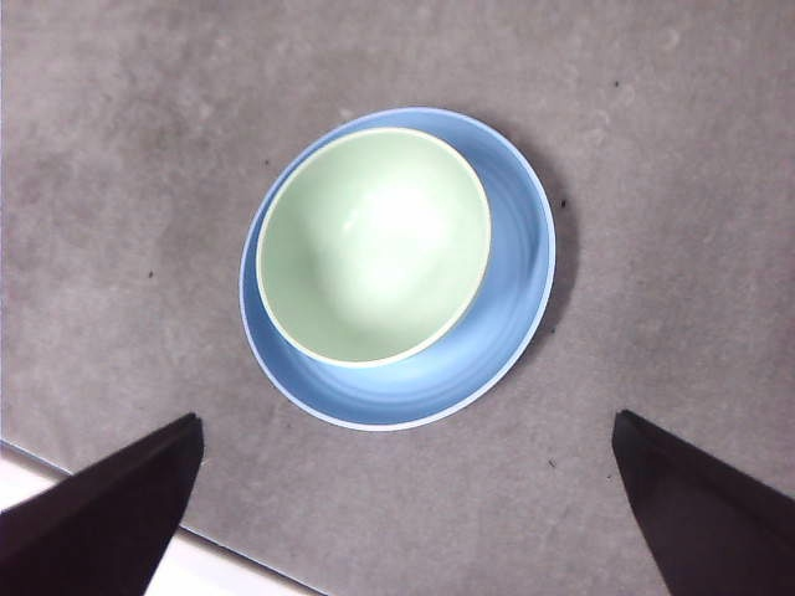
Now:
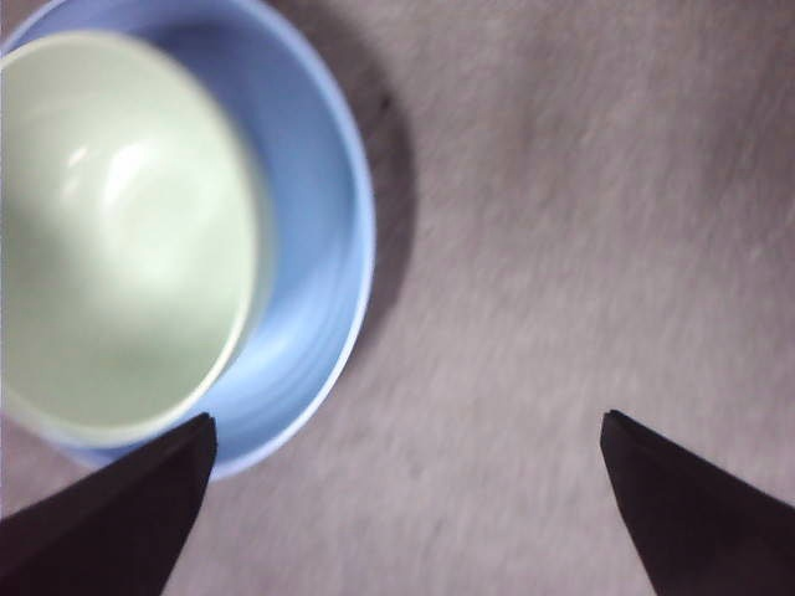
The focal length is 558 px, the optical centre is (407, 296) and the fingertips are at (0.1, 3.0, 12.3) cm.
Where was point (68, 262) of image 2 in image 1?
[325, 273]
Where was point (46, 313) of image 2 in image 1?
[304, 298]
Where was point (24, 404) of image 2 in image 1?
[281, 328]
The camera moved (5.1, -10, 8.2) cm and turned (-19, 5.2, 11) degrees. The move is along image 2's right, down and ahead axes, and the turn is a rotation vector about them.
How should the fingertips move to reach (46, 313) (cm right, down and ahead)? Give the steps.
Match in image 1: (304, 298)
Lens distortion: small
Corrected for the turn = (304, 298) rotated by (19, -5.2, -11) degrees = (228, 132)
Shift in x = 228 − 46 = 182 px
Pixels from centre = 228 − 407 = -179 px
Depth = (focal length × move right − pixels from centre × move ahead) ÷ shift = (558 × 5.1 − (-179) × 8.2) ÷ 182 = (2845.8 − (-1467.8)) ÷ 182 = 4313.6 ÷ 182 = 23.7 cm
Right of the camera = (x − centre x) × depth ÷ focal length = (46 − 407) × 23.7 ÷ 558 = -15.3 cm
Down from the camera = (y − centre y) × depth ÷ focal length = (313 − 296) × 23.7 ÷ 558 = 0.7 cm
Offset = (right, down, depth) − fingertips = (-15.3, 0.7, 23.7) − (0.1, 3.0, 12.3) = (-15.4, -2.3, 11.4) cm
If I closed now, would that point be between the fingertips? no
